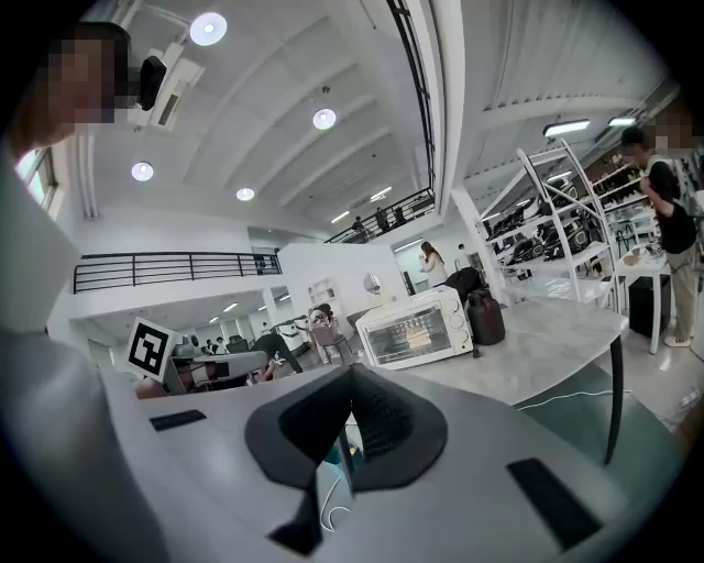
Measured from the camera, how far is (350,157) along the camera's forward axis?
540.6cm

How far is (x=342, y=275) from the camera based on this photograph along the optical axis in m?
4.796

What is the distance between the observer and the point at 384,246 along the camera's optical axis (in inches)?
171.19

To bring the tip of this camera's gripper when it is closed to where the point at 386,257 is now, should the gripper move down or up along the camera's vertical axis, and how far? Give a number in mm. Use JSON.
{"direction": "up", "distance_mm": 753}

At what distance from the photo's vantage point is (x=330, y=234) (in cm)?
909.0

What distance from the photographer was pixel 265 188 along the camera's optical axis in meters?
5.484

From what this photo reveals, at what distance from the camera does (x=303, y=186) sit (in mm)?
6041

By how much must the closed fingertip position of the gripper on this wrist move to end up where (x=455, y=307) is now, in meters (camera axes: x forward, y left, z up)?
(0.438, -0.376, -0.030)

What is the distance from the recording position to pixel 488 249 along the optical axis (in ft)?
8.011

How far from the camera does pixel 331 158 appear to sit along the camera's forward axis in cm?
525.9

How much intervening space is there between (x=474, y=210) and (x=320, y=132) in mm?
4956

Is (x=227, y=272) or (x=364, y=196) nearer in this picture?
(x=227, y=272)

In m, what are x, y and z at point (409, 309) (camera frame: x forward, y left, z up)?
(0.611, -0.213, -0.096)

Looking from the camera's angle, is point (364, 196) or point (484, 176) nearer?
point (484, 176)

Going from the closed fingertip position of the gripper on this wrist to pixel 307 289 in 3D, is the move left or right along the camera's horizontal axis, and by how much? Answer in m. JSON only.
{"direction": "left", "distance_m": 1.489}

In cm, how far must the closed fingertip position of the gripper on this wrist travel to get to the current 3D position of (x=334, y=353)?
368.8

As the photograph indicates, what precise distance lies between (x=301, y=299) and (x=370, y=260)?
264.6cm

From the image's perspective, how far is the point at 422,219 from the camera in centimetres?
502.4

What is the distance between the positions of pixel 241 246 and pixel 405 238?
216.75 inches

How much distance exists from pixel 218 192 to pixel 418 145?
7.172 metres

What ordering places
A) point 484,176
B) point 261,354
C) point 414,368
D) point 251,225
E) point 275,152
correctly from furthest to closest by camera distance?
point 251,225 → point 275,152 → point 484,176 → point 414,368 → point 261,354

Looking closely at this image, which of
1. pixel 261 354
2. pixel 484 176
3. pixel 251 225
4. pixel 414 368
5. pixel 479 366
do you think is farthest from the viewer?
pixel 251 225

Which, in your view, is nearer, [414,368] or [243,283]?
[414,368]

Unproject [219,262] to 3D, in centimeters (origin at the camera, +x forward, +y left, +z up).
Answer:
(419.0, 401.1, 66.3)

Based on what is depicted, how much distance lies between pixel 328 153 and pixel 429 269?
5.402 metres

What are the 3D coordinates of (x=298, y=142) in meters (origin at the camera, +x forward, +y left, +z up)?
(4.197, 1.733, 4.499)

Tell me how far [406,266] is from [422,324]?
18.372 feet
